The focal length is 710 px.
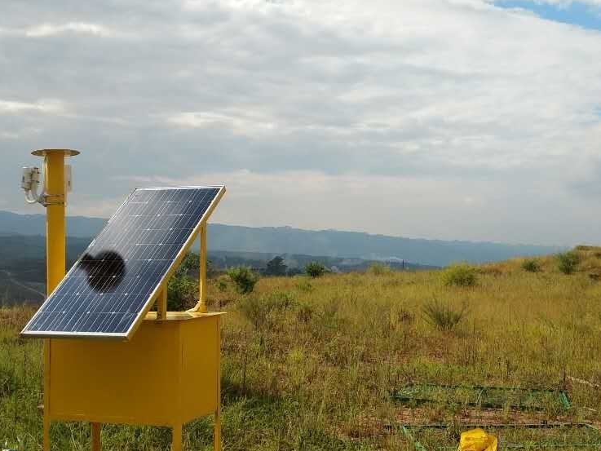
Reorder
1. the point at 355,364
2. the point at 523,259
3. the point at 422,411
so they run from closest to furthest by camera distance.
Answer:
the point at 422,411, the point at 355,364, the point at 523,259

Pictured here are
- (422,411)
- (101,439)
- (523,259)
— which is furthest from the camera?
(523,259)

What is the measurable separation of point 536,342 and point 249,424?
227 inches

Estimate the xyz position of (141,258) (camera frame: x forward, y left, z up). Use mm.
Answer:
(4641, 1019, -213)

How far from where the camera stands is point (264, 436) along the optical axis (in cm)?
643

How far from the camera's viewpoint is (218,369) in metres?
4.86

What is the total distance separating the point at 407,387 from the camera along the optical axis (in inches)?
328

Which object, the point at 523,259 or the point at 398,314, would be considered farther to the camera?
the point at 523,259

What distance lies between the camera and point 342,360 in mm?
9734

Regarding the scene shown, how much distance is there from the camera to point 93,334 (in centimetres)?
415

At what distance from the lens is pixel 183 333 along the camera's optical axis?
4.48 m

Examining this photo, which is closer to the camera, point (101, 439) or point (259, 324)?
point (101, 439)

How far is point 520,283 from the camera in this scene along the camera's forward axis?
2005 cm

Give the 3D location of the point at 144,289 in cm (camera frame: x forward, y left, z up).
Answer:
(433, 93, -38)

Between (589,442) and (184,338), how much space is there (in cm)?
382

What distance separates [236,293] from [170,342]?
14.3 metres

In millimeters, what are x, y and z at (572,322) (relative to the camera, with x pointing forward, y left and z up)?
(12426, -4815, -1722)

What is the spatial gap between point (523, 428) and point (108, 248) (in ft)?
13.7

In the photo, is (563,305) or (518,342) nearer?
(518,342)

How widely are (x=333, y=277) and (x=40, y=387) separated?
1811 centimetres

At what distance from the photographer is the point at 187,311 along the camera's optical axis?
4.74 m

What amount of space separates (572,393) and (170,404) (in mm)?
5316

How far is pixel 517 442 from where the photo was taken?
620 cm
